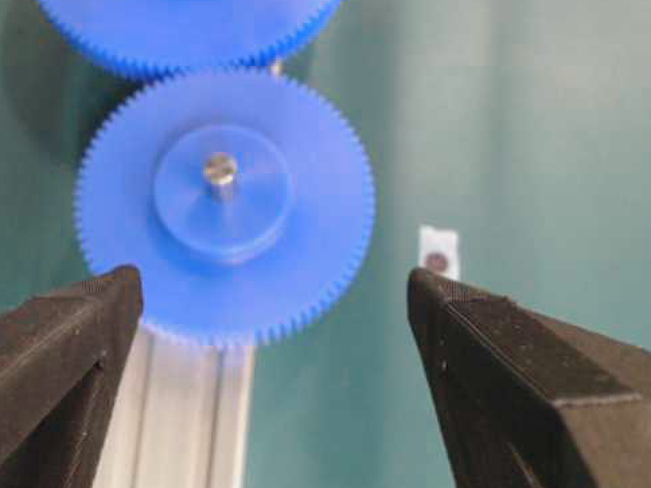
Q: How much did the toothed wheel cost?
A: I can't tell the toothed wheel's price from the photo.
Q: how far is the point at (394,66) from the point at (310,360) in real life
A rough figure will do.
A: 6 inches
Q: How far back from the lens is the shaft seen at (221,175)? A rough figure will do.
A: 13 inches
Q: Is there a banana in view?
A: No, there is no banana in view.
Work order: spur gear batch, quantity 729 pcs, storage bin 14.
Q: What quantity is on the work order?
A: The work order lists a quantity of 729 pcs.
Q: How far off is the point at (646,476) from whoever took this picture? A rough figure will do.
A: 4 inches
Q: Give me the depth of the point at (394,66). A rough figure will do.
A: 17 inches
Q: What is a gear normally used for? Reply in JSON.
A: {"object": "gear", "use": "transmitting rotation and torque between shafts"}
